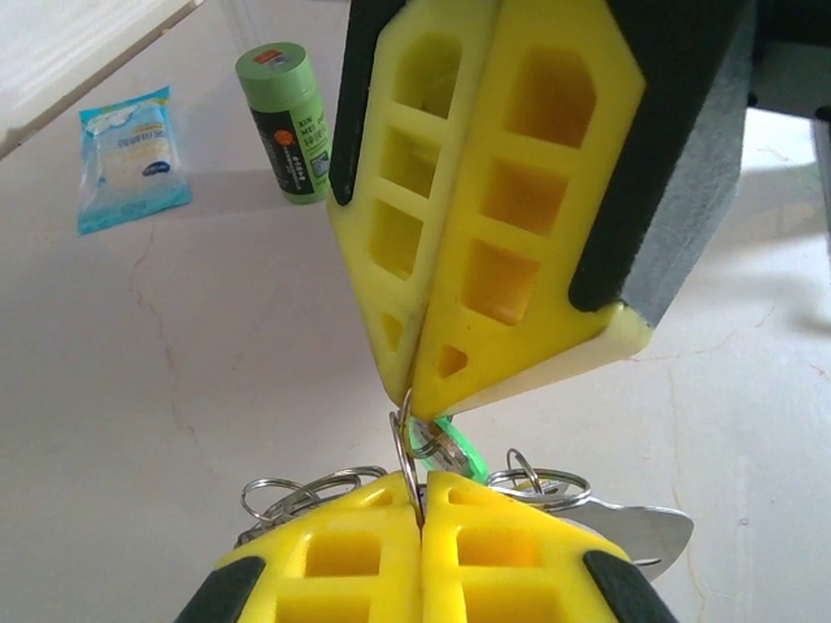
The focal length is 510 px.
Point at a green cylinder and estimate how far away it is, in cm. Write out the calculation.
Pixel: (275, 72)
Endpoints: (265, 46), (323, 199)
Apparent size = √((323 − 265)² + (199 − 46)²) = 164 px
Real size ≈ 11.4 cm
Depth = focal length × real size / apparent size = 510 × 11.4 / 164 = 35.5 cm
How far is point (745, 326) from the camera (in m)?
0.308
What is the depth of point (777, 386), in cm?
28.3
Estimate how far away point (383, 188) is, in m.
0.077
